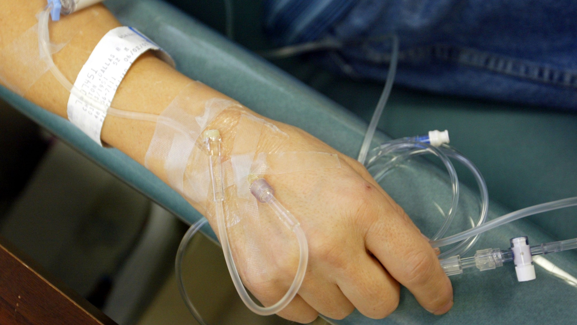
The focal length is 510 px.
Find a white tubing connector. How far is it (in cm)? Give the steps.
Location: (523, 259)
Edges: (518, 237), (527, 280)
Apparent size = sqrt((527 - 518)^2 + (280 - 237)^2) = 44 px
Actual size ≈ 2.3 cm
Distance = focal length * actual size / apparent size = 510 * 2.3 / 44 = 26.7 cm
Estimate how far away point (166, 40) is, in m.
0.357
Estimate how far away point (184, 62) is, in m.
0.353
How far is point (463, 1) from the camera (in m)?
0.361
